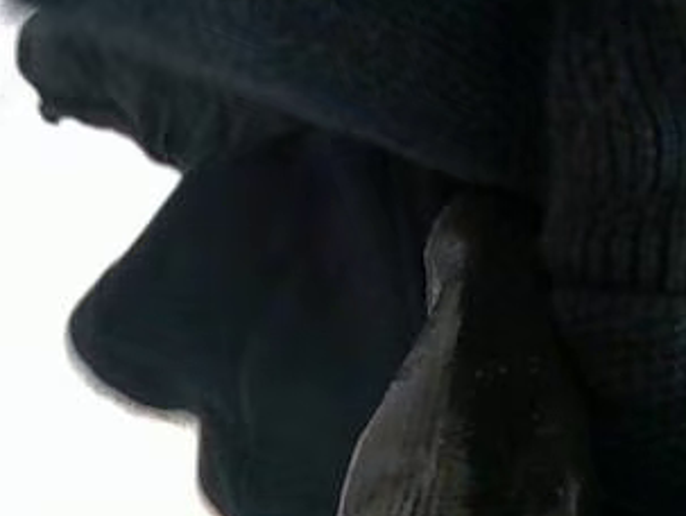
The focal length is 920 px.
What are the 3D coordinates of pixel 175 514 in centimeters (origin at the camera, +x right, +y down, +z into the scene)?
(-14.4, 22.6, 85.2)

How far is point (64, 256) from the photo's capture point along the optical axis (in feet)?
2.541

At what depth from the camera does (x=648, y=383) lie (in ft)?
0.201

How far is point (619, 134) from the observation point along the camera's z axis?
0.058 metres

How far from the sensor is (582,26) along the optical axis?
5.9cm

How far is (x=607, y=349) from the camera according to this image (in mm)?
62

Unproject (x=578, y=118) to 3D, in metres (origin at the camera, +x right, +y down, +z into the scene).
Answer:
(0.016, -0.010, 0.061)

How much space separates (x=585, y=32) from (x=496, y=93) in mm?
10

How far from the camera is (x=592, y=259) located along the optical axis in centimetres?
6.3

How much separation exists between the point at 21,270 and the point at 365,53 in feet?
2.434

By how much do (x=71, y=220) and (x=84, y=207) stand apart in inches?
0.59

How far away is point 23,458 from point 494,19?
802mm

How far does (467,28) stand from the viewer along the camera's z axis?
6.4 cm

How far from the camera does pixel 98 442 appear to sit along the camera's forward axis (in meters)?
0.816

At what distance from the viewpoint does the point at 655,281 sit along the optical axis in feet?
0.196

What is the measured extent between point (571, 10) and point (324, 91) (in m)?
0.021

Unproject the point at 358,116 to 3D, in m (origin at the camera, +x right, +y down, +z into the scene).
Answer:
(0.001, -0.011, 0.072)
